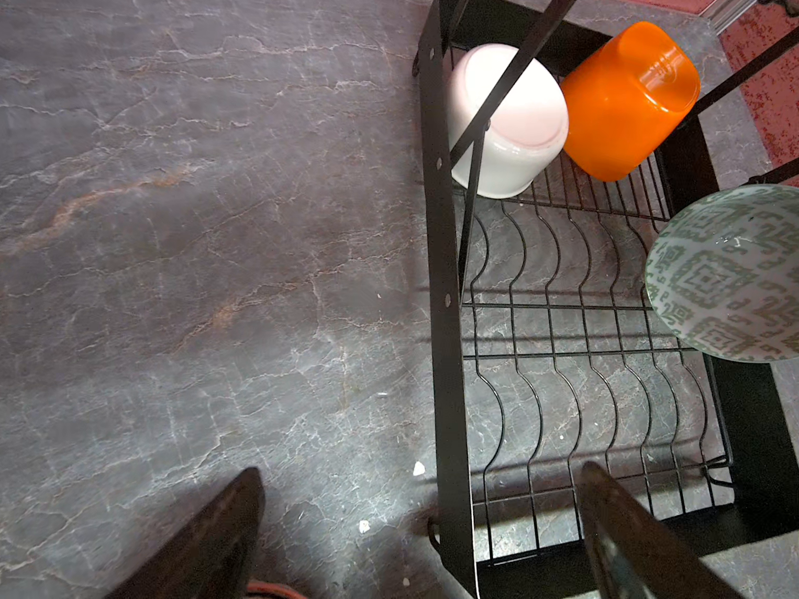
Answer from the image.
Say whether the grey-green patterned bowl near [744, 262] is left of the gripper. No.
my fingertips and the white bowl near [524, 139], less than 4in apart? No.
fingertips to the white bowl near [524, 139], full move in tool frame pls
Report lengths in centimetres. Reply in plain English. The TCP reaches the white bowl near [524, 139] after a tool-frame translation of 8.0cm to the right, 5.9cm up and 21.5cm forward.
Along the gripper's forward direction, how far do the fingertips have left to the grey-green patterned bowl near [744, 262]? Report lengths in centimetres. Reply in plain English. Along where the gripper points, the separation between its tips and the grey-green patterned bowl near [744, 262] is 17.9cm.
